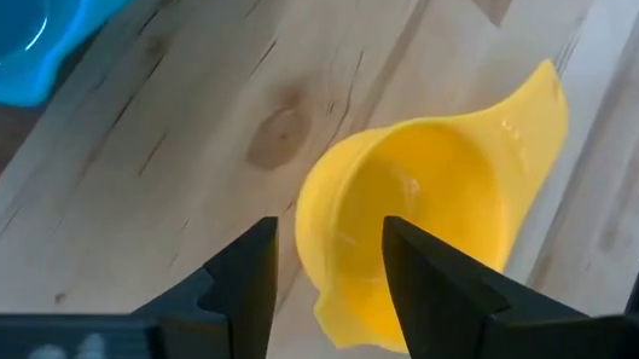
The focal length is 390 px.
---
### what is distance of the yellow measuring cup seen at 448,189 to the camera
14.5 centimeters

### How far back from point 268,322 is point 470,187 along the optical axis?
5.1 centimeters

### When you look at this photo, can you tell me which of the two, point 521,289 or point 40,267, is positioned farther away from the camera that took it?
point 40,267

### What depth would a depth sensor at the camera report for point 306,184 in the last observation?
14.3 centimeters

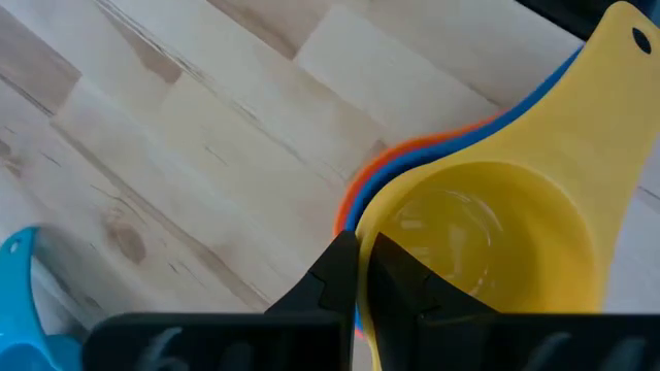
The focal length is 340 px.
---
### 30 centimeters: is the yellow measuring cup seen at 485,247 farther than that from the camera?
nope

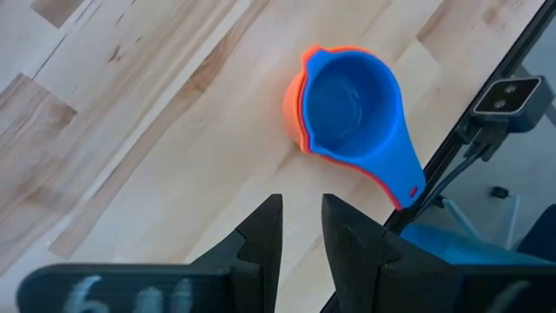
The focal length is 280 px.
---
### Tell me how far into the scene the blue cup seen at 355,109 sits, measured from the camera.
24.2 centimeters

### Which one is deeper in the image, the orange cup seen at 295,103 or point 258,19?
point 258,19

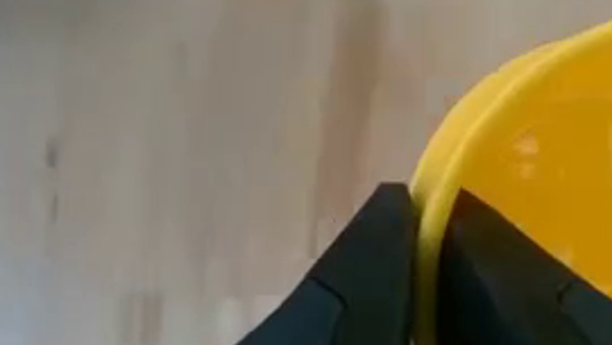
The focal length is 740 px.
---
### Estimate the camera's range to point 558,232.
12.0 centimeters

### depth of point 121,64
15.9 centimeters

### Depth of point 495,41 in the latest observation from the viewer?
17.2 centimeters

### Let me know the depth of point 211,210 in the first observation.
13.1 centimeters

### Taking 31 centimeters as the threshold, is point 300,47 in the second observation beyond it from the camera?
nope

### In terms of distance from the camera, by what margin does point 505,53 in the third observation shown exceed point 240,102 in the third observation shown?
6.3 centimeters

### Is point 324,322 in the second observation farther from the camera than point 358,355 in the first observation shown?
nope

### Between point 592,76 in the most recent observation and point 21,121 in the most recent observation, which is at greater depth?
point 21,121 in the most recent observation

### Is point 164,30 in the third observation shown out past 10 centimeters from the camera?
yep

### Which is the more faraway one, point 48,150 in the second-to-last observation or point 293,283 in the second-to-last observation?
point 293,283 in the second-to-last observation

